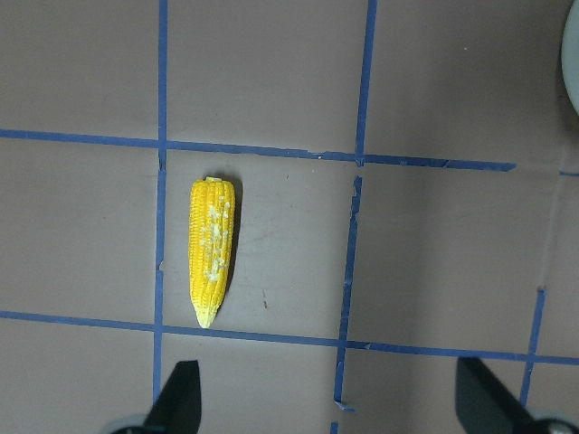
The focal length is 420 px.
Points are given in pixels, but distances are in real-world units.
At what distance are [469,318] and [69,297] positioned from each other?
515mm

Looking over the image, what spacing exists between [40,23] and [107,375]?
0.449 m

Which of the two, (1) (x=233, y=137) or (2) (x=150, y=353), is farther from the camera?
(2) (x=150, y=353)

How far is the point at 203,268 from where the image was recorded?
0.498 m

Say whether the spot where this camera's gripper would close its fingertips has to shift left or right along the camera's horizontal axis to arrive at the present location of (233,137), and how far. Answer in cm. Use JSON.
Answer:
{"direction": "left", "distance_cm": 8.2}

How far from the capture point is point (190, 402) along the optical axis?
0.132 meters

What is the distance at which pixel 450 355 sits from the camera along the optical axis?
1.766 feet

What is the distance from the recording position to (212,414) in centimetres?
56.6

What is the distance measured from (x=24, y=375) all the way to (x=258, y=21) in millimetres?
553

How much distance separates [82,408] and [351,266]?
1.361ft

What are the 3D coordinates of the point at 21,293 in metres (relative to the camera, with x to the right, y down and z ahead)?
(-0.354, 0.098, 0.547)

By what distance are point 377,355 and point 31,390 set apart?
471 mm

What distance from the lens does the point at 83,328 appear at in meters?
0.552

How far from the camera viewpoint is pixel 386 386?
549mm

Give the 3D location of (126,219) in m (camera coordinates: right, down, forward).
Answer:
(-0.207, 0.001, 0.525)

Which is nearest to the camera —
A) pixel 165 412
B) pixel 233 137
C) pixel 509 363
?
pixel 165 412

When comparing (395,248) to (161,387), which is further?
(161,387)

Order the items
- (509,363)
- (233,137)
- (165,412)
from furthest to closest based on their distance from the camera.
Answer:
(509,363)
(233,137)
(165,412)

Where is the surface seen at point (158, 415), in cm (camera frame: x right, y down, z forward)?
(-3.6, 5.3, 11.2)

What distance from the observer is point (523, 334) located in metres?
0.530

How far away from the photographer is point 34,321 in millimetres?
553

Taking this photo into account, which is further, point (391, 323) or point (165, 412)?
point (391, 323)

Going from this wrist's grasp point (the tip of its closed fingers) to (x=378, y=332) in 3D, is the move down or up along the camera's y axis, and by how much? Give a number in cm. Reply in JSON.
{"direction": "down", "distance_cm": 8.8}

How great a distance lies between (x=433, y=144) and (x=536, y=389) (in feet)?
1.138

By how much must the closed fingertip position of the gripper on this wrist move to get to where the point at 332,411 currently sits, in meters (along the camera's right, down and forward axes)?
(0.041, 0.200, 0.398)

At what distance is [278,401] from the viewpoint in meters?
0.559

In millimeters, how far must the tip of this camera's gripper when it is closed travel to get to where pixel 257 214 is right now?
367
